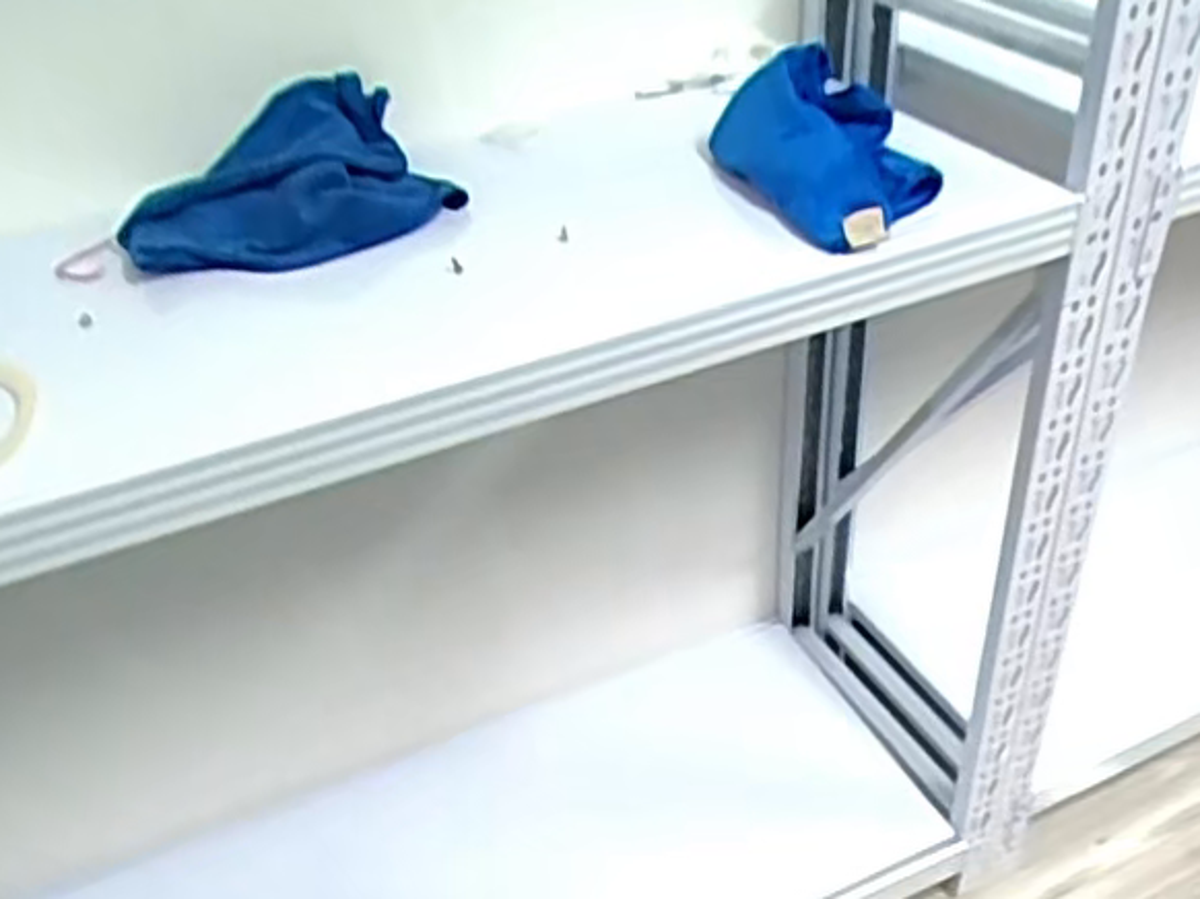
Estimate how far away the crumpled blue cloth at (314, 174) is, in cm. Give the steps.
Edge pixels: (128, 260), (394, 138)
Real size ≈ 23.4 cm
Size in pixels = sqrt((394 - 128)^2 + (260 - 138)^2) = 293 px
Focal length ≈ 1200 px
Depth = focal length * real size / size in pixels = 1200 * 23.4 / 293 = 95.8 cm
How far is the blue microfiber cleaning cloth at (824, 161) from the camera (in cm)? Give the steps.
Edge pixels: (751, 73), (912, 214)
Real size ≈ 16.8 cm
Size in pixels = sqrt((912 - 751)^2 + (214 - 73)^2) = 214 px
Depth = focal length * real size / size in pixels = 1200 * 16.8 / 214 = 94.2 cm
